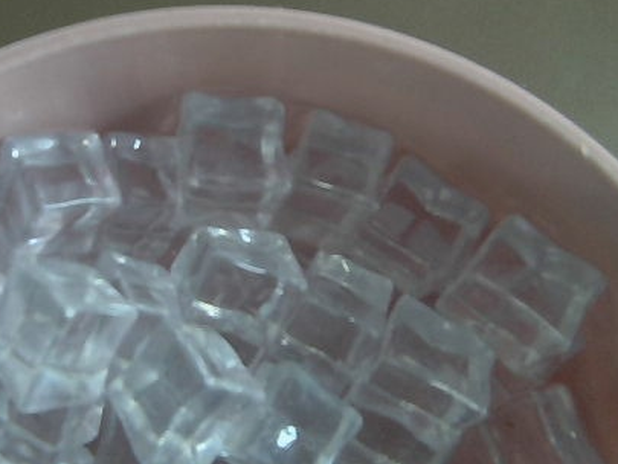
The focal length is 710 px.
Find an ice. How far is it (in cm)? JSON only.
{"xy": [524, 292], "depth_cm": 15.1}
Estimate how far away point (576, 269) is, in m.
0.147
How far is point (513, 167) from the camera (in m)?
0.140
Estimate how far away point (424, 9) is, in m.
0.226
